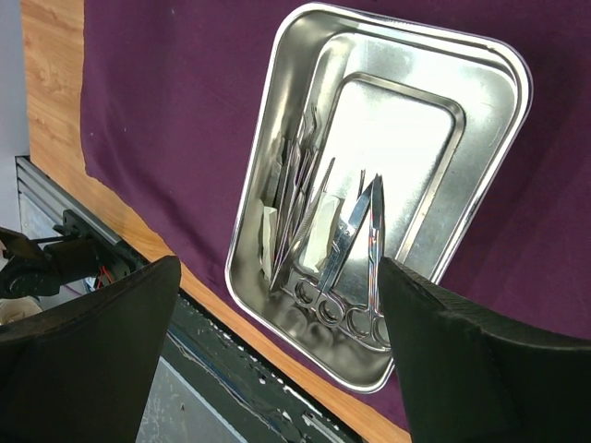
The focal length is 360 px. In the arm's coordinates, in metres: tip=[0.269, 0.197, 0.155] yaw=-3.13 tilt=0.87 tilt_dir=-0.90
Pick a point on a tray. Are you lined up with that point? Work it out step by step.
Tray: pixel (421, 105)
Where the gripper would land, going straight down: (396, 212)
Gap right in the picture ≈ 0.013 m
Gap up in the picture ≈ 0.074 m
Picture right, in the arm's axes = (cos(yaw), sin(yaw)) = (cos(-3.13), sin(-3.13)) = (-1.000, -0.012)
Picture up, in the arm's axes = (-sin(yaw), cos(yaw)) = (0.012, -1.000)
Move = gap right * picture right + gap up * picture up = 0.013 * (-1.000, -0.012) + 0.074 * (0.012, -1.000) = (-0.012, -0.074) m
New position = tip + move = (0.269, 0.197) + (-0.012, -0.074) = (0.257, 0.123) m
Length of the move = sqrt((-0.012)^2 + (-0.074)^2) = 0.075 m
Lined up (within 0.02 m)? 0.075 >= 0.02, so no
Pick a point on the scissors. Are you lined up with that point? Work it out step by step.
Scissors: pixel (323, 299)
Where the gripper would land, going straight down: (396, 212)
Gap right in the picture ≈ -0.058 m
Gap up in the picture ≈ -0.083 m
Picture right, in the arm's axes = (cos(yaw), sin(yaw)) = (cos(-3.13), sin(-3.13)) = (-1.000, -0.012)
Picture up, in the arm's axes = (-sin(yaw), cos(yaw)) = (0.012, -1.000)
Move = gap right * picture right + gap up * picture up = -0.058 * (-1.000, -0.012) + (-0.083) * (0.012, -1.000) = (0.057, 0.084) m
New position = tip + move = (0.269, 0.197) + (0.057, 0.084) = (0.326, 0.281) m
Length of the move = sqrt(0.057^2 + 0.084^2) = 0.102 m
Lined up (within 0.02 m)? 0.102 >= 0.02, so no
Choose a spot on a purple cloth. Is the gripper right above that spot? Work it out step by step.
Purple cloth: pixel (175, 68)
Where the gripper would land, going straight down: (396, 212)
Gap right in the picture ≈ -0.236 m
Gap up in the picture ≈ 0.121 m
Picture right, in the arm's axes = (cos(yaw), sin(yaw)) = (cos(-3.13), sin(-3.13)) = (-1.000, -0.012)
Picture up, in the arm's axes = (-sin(yaw), cos(yaw)) = (0.012, -1.000)
Move = gap right * picture right + gap up * picture up = -0.236 * (-1.000, -0.012) + 0.121 * (0.012, -1.000) = (0.237, -0.118) m
New position = tip + move = (0.269, 0.197) + (0.237, -0.118) = (0.506, 0.079) m
Length of the move = sqrt(0.237^2 + (-0.118)^2) = 0.265 m
Lined up (within 0.02 m)? 0.265 >= 0.02, so no
